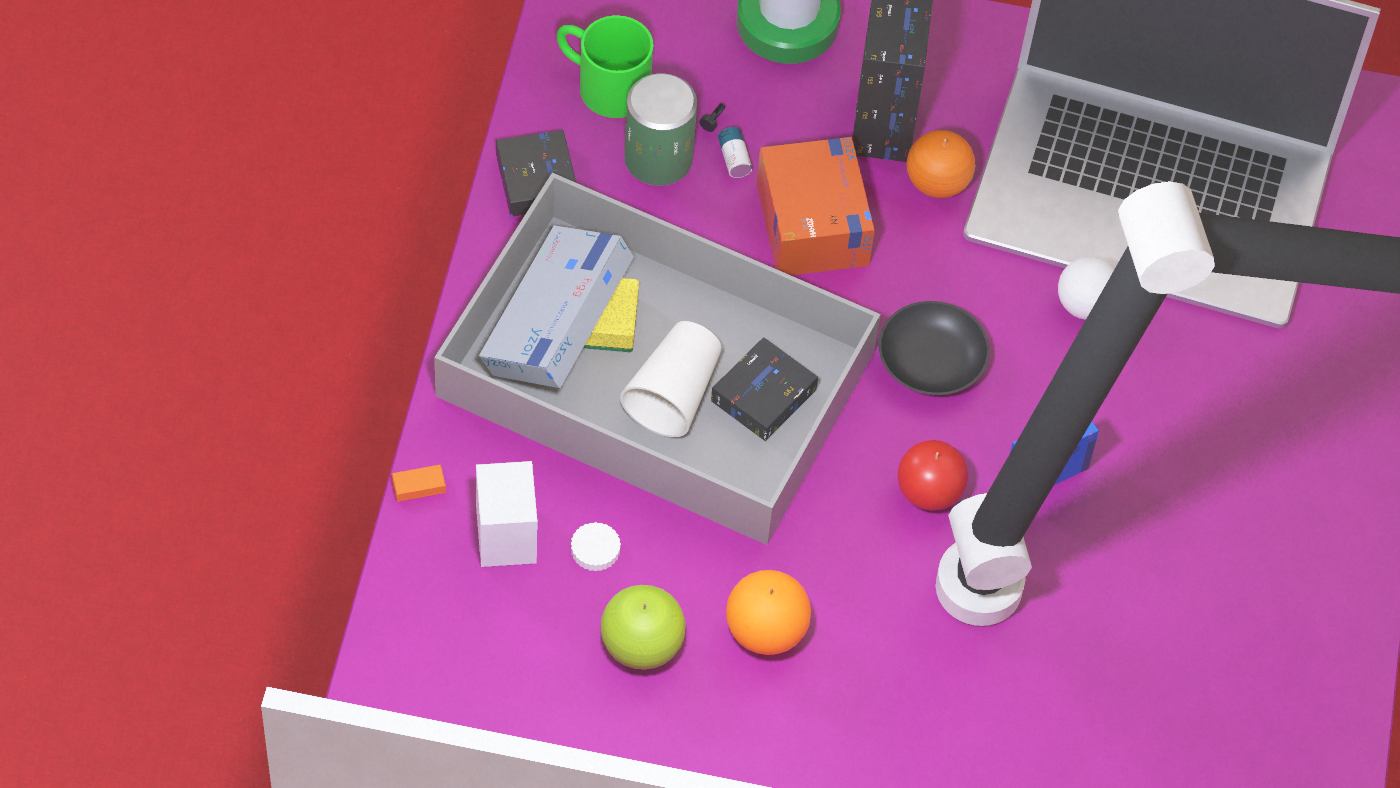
Work out which of the surface at <513, 20> and the block @ <418, 483> is closer to the camera.
the block @ <418, 483>

Straight-line distance, the laptop @ <1170, 118> to the surface at <771, 340> in feet?
~2 ft

From the viewpoint of this shot, is the box @ <531, 166> under 6 ft away? (Y/N)
N

More than 7 ft between the camera and the laptop @ <1170, 118>? (Y/N)
Y

Find the depth of the surface at <459, 193>. I need it in feet.
~15 ft

What's the depth to the surface at <680, 117> in feet?
~12 ft

Estimate the distance between the camera and the surface at <771, 340>. I need it in feet.
~12 ft

Quick one: depth of the surface at <424, 323> in feet?
~15 ft

